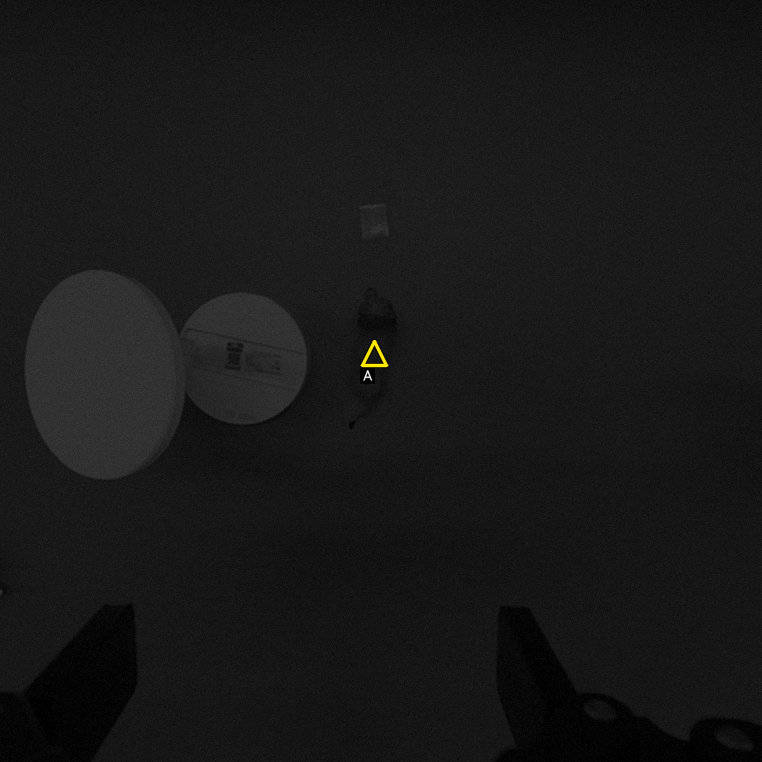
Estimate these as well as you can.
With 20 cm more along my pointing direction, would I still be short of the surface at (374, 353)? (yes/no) yes
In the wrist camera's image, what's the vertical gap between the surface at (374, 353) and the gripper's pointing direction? 6.0 cm up
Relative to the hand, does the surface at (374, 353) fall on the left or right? right
